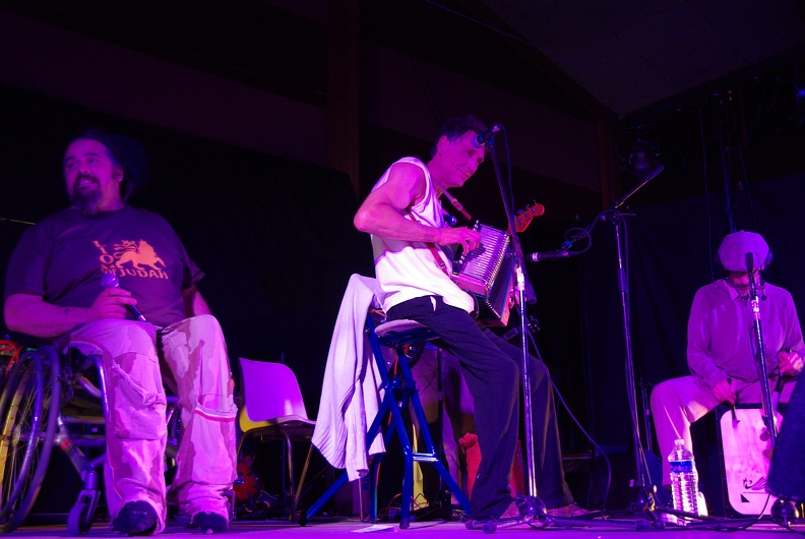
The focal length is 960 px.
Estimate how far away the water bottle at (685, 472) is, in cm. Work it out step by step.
Endpoints: (676, 439), (691, 514)
True size ≈ 27.9 cm
Size in the image = √((691 − 676)² + (514 − 439)²) = 76 px
Distance from the camera = focal length × true size / size in the image = 960 × 27.9 / 76 = 352.4 cm
